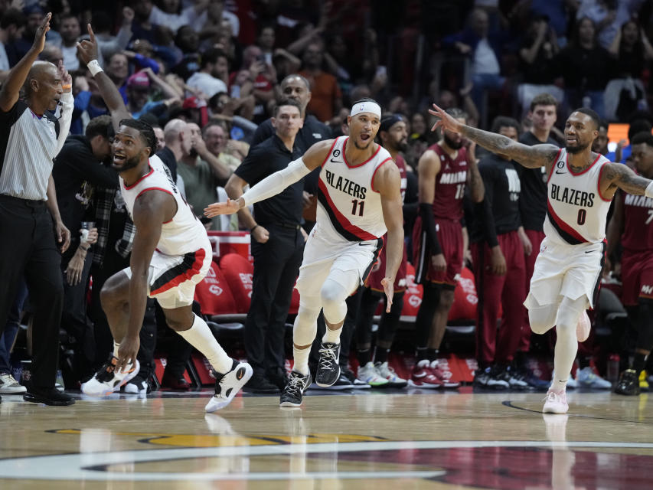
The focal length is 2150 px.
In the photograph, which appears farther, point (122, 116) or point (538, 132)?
point (538, 132)

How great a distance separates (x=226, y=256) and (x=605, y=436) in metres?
7.96

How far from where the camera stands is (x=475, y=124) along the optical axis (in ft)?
99.1

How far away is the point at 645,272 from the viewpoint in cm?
2161

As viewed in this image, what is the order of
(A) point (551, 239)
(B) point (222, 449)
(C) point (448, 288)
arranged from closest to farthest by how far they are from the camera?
(B) point (222, 449) < (A) point (551, 239) < (C) point (448, 288)

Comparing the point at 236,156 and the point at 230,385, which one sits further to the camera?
the point at 236,156

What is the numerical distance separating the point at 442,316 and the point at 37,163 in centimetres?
724

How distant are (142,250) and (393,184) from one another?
2394 mm

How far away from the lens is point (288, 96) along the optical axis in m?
19.6

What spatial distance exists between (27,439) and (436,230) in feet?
33.1

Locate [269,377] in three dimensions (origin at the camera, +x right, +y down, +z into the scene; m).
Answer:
(-0.50, 1.17, 19.12)

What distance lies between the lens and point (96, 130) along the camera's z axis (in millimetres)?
17915

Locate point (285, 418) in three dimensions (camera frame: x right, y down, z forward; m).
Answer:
(-0.28, 1.16, 14.38)

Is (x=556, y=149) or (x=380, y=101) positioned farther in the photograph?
(x=380, y=101)

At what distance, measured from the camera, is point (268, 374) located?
62.7 feet

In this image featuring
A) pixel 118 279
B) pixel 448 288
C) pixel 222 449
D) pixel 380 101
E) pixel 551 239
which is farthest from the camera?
pixel 380 101

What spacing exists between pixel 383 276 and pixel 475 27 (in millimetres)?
13783

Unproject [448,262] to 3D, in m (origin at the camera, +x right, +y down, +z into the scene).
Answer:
(1.19, 0.18, 21.13)

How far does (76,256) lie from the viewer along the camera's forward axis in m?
17.9

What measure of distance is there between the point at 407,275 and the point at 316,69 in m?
8.07

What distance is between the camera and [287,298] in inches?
753

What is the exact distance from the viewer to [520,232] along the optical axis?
21.8 m

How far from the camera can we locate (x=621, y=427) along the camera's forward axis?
1473cm
